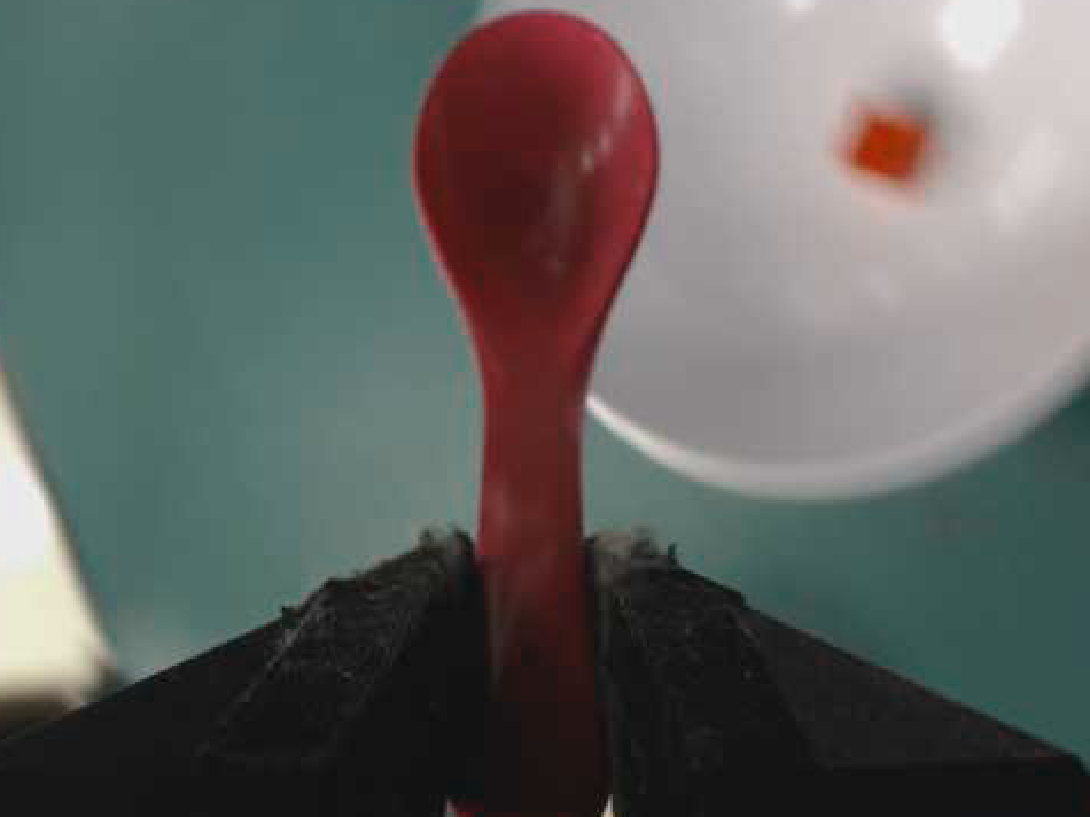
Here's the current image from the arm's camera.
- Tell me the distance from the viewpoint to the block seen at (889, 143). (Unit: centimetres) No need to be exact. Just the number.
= 30
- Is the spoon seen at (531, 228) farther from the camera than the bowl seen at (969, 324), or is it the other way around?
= bowl
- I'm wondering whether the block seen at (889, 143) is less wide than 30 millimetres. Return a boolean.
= true
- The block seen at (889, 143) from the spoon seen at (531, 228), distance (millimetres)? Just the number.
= 160
